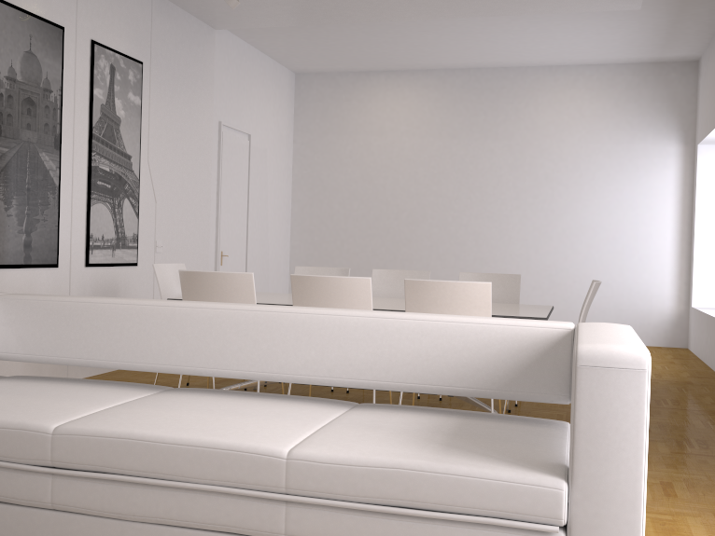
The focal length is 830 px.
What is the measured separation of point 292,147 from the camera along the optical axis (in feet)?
37.6

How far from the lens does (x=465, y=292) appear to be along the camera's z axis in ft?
14.5

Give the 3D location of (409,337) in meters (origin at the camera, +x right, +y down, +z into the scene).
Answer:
(0.18, 0.24, 2.84)

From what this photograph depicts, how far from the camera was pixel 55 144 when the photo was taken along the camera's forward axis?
6001 mm

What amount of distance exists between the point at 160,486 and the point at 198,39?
657 cm

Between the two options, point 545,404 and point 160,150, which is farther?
point 160,150

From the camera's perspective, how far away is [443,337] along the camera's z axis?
2811 millimetres

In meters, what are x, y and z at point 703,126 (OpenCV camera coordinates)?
(3.94, -1.62, 9.50)

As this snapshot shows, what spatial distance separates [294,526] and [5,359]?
1601 mm

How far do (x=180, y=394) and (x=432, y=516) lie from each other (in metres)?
1.21

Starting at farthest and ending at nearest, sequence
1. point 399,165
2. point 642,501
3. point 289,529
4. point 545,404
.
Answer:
point 399,165
point 545,404
point 289,529
point 642,501

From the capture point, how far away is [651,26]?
8.66m

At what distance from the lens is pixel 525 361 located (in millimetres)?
2731

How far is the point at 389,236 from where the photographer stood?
1113 centimetres

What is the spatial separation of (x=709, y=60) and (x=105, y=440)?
8.64 meters

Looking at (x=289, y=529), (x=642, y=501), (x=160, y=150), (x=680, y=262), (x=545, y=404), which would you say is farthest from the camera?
(x=680, y=262)

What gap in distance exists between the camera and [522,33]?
9.04m

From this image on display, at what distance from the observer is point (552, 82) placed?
10.6 metres

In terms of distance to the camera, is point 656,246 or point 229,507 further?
point 656,246

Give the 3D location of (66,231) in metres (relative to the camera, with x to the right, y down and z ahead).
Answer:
(-2.19, -0.27, 6.20)

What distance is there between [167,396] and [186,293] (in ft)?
6.56

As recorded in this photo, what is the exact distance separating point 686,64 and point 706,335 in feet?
11.5
